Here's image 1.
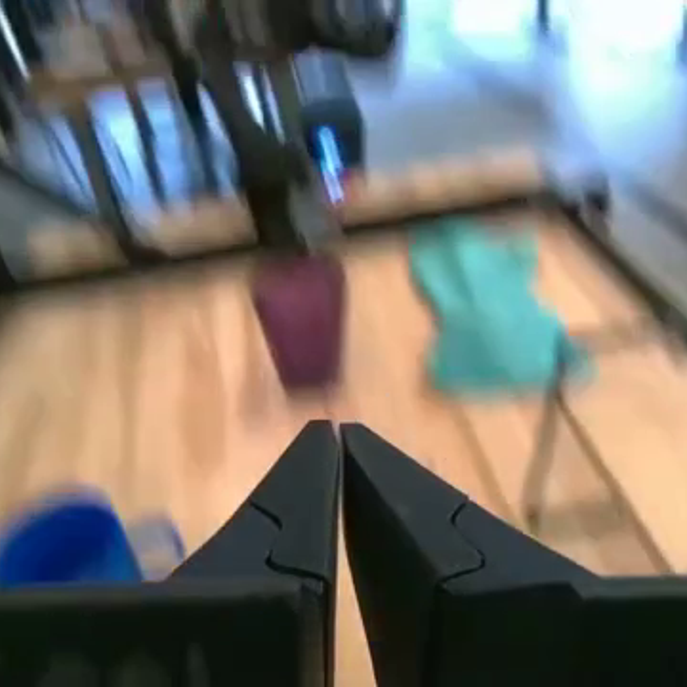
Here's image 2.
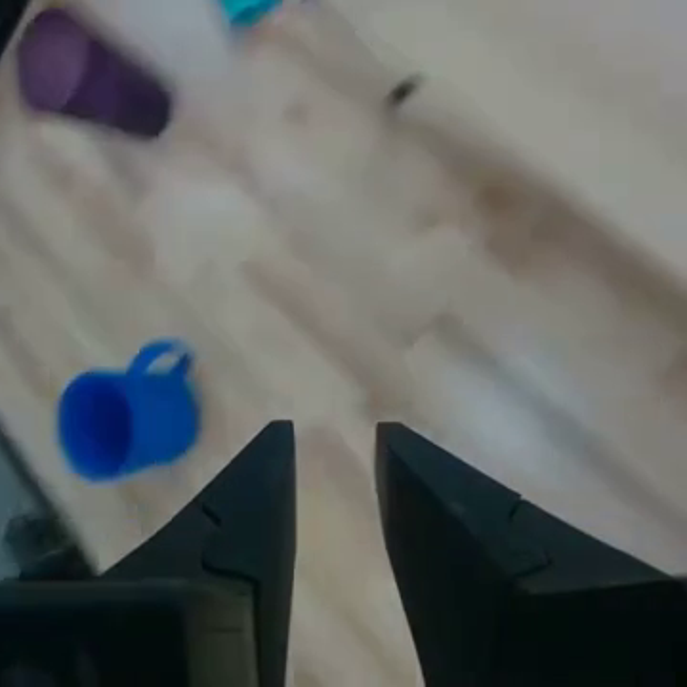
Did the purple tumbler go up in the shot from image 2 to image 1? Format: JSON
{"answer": "no"}
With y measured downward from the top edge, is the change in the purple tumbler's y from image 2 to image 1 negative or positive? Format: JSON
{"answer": "positive"}
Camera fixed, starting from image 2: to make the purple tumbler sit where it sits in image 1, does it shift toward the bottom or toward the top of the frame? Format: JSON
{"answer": "toward the bottom"}
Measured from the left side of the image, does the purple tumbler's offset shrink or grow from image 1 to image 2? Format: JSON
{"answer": "shrink"}
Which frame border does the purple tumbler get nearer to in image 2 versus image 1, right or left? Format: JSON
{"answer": "left"}
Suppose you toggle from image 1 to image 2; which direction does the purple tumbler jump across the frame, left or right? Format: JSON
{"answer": "left"}
